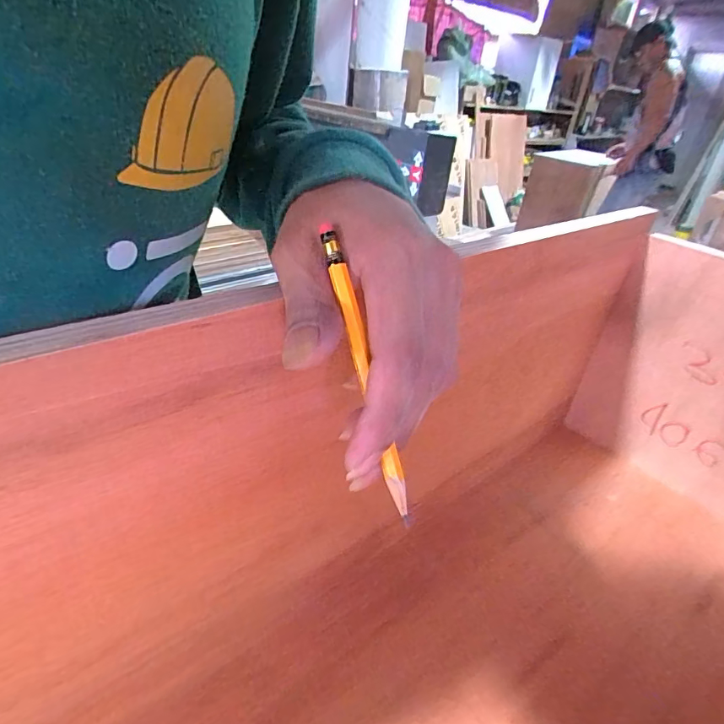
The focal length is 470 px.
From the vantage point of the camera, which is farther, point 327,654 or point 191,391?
point 327,654

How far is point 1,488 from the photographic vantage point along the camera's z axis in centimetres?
17.6

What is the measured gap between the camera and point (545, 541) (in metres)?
0.472

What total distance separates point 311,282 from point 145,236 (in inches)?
2.84

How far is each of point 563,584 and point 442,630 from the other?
130mm

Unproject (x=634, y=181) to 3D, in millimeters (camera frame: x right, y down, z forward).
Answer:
(1382, -915, 2390)

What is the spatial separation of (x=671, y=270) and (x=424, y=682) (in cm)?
46.2

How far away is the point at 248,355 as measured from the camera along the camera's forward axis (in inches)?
8.74

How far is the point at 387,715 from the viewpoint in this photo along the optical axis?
33.0 cm

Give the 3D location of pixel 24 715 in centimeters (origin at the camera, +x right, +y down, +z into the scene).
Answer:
(-16.9, 17.7, 23.6)

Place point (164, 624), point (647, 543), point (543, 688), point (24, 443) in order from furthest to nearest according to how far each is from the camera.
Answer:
point (647, 543)
point (543, 688)
point (164, 624)
point (24, 443)

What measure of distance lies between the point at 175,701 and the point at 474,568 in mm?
261

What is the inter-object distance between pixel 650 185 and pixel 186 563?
2823 millimetres

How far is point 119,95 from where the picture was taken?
16.1 centimetres

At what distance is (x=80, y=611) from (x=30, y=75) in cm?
22.9

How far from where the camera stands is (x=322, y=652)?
36.2cm

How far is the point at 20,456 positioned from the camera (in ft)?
0.573

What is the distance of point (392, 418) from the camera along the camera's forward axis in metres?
0.176

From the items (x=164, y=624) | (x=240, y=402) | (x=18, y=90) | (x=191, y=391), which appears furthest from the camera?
(x=164, y=624)

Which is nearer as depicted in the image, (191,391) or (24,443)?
(24,443)

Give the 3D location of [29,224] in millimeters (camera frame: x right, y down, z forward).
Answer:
(-114, -47, 162)

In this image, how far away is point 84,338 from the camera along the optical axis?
0.176 m
